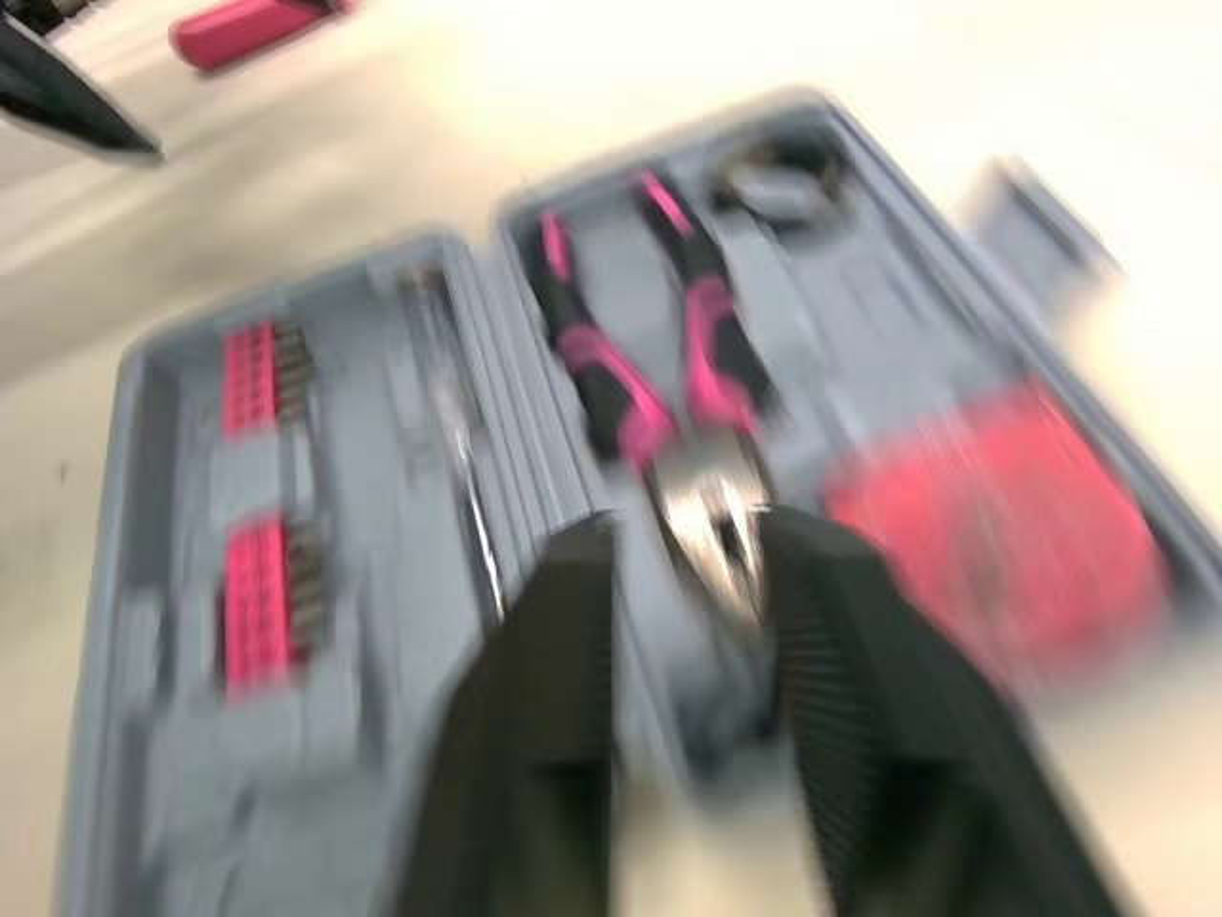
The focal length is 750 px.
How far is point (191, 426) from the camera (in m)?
0.251
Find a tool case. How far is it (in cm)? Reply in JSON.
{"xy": [252, 740], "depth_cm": 18.3}
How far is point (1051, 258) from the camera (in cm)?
21.6
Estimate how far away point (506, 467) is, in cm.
21.0
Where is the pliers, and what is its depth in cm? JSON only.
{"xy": [707, 476], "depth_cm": 19.6}
